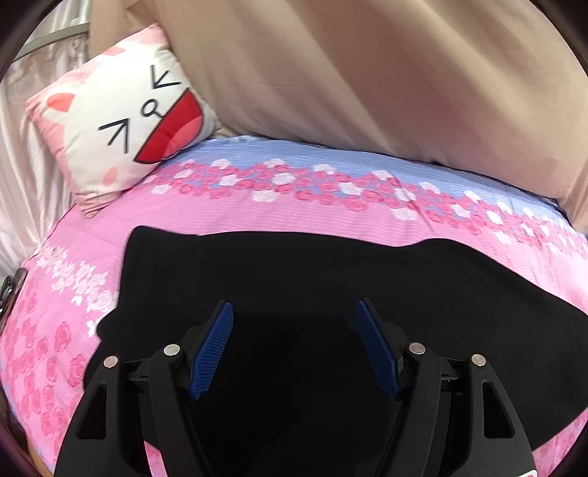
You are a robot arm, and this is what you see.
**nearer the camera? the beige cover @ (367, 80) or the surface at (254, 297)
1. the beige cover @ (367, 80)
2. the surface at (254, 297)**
2

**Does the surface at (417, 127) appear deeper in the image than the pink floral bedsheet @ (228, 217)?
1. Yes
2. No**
1

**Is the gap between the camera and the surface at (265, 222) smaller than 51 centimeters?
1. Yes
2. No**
1

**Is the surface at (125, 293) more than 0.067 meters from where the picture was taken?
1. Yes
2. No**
1

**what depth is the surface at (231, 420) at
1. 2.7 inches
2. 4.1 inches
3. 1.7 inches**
2

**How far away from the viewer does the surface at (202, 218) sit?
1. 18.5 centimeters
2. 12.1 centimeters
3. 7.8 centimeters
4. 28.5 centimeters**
4

